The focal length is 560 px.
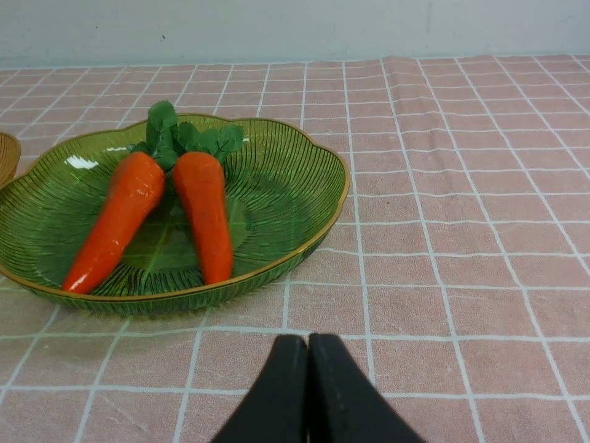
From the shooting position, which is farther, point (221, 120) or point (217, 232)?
point (221, 120)

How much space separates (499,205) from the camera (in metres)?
0.435

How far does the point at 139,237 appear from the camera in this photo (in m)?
0.413

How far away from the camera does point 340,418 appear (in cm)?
8.1

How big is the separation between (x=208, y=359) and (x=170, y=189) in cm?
18.3

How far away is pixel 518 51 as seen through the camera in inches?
29.09

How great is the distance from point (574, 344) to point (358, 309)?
4.73 inches

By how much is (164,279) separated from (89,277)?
47 mm

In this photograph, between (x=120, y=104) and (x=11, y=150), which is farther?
(x=120, y=104)

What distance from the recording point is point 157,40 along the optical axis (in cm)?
75.0

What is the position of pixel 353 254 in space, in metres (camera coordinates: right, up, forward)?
(0.041, -0.023, 0.387)

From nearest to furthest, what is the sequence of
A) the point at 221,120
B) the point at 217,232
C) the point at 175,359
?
the point at 175,359 → the point at 217,232 → the point at 221,120

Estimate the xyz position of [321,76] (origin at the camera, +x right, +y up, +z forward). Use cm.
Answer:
(3.3, 18.2, 70.4)

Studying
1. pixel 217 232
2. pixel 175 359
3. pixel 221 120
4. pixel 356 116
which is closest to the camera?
pixel 175 359

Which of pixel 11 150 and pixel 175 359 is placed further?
pixel 11 150

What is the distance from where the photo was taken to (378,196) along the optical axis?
17.86 inches

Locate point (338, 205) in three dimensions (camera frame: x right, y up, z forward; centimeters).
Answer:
(2.9, 1.1, 37.2)

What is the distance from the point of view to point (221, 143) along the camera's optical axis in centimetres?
48.3

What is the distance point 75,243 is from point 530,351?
0.304 metres

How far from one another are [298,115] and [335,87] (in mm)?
90

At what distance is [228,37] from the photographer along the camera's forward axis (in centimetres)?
74.3

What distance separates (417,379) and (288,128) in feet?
0.837

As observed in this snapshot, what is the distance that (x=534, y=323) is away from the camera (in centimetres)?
32.6
